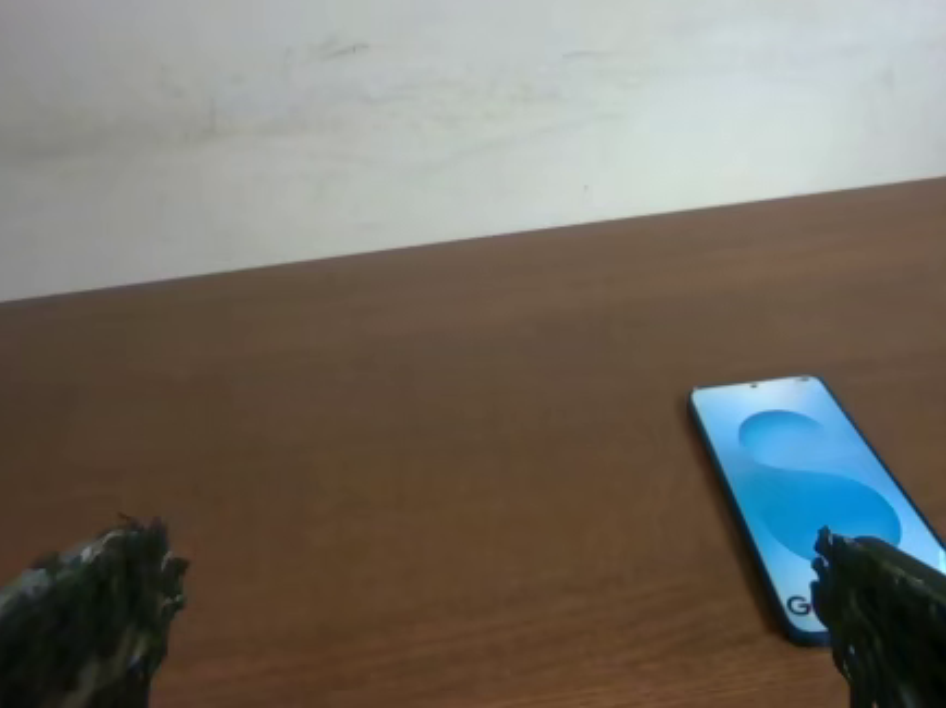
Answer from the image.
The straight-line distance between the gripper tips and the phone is 27.8 centimetres.
